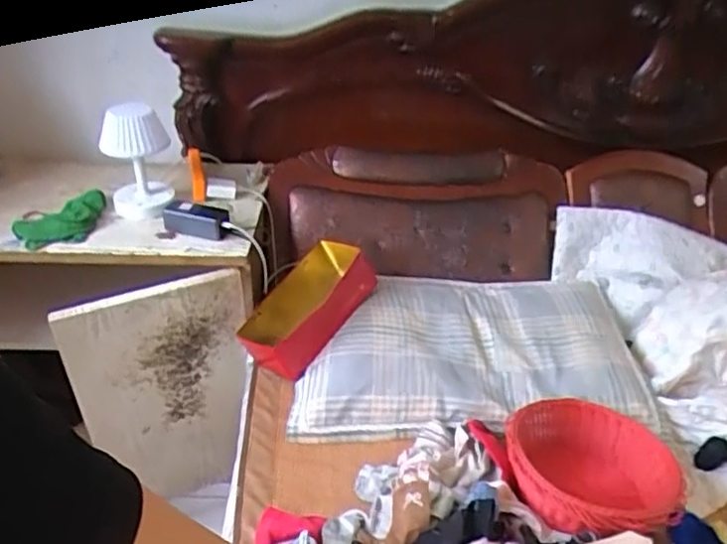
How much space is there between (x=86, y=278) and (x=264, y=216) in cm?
39.7

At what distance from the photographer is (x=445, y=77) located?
162.7 cm

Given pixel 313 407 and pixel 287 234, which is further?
pixel 287 234

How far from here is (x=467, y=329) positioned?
133.6 cm

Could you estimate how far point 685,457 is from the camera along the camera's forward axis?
3.816 ft

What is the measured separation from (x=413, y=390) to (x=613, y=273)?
1.809ft

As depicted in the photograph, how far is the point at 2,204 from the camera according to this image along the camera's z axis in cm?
150.6

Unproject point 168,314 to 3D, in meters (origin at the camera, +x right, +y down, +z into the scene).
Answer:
(-0.375, 0.081, 1.256)

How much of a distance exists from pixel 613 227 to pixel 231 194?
2.768 feet

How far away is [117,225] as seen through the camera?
4.443 ft

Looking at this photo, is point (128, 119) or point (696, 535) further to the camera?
point (128, 119)

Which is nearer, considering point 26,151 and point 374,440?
point 374,440

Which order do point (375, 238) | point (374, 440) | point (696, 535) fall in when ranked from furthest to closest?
point (375, 238) > point (374, 440) > point (696, 535)

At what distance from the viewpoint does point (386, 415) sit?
46.96 inches

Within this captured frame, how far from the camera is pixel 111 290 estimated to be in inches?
48.23

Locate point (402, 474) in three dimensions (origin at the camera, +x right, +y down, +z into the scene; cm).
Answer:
(6.4, 32.7, 105.9)

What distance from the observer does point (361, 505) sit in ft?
3.490

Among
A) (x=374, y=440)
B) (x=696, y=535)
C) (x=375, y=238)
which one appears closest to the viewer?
(x=696, y=535)

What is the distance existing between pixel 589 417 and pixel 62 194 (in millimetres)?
1178

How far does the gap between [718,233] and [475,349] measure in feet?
2.479

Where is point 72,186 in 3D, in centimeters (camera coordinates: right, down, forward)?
(-68.0, -20.0, 152.5)

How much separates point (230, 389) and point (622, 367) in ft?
2.609

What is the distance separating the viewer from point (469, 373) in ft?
4.136
